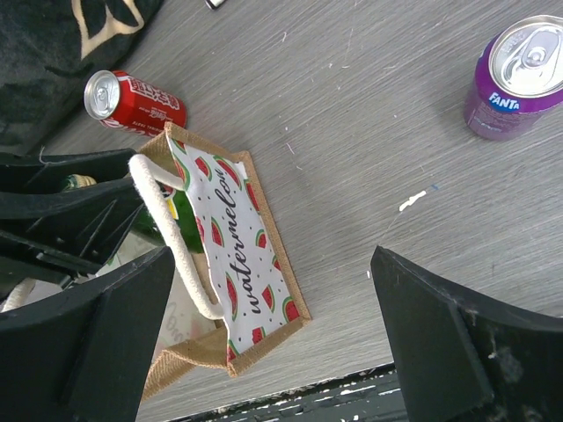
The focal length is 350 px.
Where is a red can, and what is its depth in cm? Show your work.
Location: (126, 103)
Edge pixels: (123, 129), (146, 83)
Apparent span = sqrt((146 - 123)**2 + (129 - 83)**2) = 51 px
Physical span ~ 6.0 cm
Depth = focal length * physical span / apparent span = 350 * 6.0 / 51 = 41.2 cm
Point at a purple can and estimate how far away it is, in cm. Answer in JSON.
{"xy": [516, 87], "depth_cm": 22.8}
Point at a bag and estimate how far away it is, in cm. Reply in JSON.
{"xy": [241, 283], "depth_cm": 33.7}
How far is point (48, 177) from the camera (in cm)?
24.6
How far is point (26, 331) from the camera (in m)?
0.066
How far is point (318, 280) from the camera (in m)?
0.400
